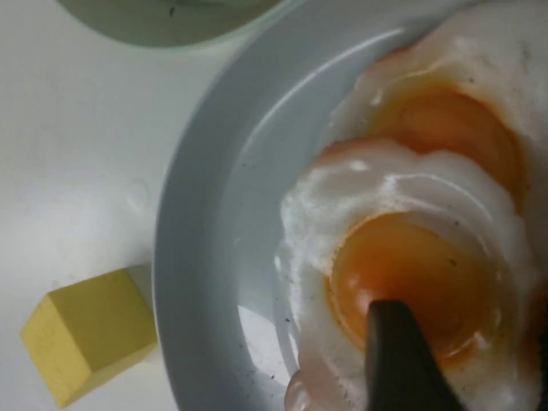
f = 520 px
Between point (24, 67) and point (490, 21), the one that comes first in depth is point (490, 21).
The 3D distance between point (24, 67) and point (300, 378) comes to 190 mm.
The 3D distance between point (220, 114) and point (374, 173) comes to 56 mm.
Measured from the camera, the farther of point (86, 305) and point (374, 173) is point (86, 305).
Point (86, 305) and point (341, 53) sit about 134 mm from each other.
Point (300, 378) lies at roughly 143 mm from the camera.
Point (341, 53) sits 137 mm from the camera.
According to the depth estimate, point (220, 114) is 154 mm from the camera.
